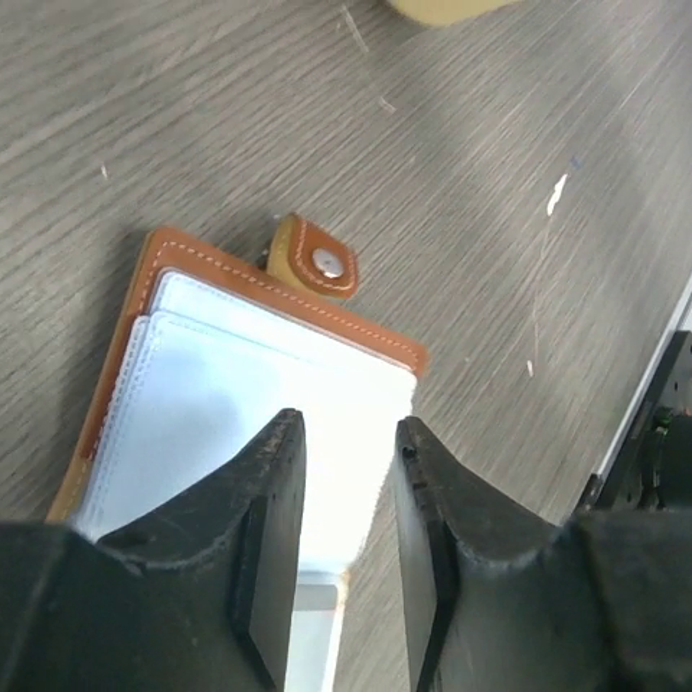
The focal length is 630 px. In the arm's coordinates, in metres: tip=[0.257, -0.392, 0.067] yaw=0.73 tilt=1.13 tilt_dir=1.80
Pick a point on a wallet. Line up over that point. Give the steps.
Wallet: pixel (237, 346)
Going straight down, the gripper lands at: (240, 416)
Offset right in the image ≈ -0.012 m
Offset up in the image ≈ 0.019 m
Image right, in the arm's axes = (cos(yaw), sin(yaw)) = (cos(0.73), sin(0.73)) = (0.745, 0.667)
Image up, in the arm's axes = (-sin(yaw), cos(yaw)) = (-0.667, 0.745)
Move = offset right × image right + offset up × image up = -0.012 × (0.745, 0.667) + 0.019 × (-0.667, 0.745) = (-0.022, 0.006) m
Goal = tip + move = (0.257, -0.392) + (-0.022, 0.006) = (0.235, -0.386) m
Distance to move = √((-0.022)² + 0.006²) = 0.023 m
Lined up already (within 0.02 m)? 0.023 ≥ 0.02, so no
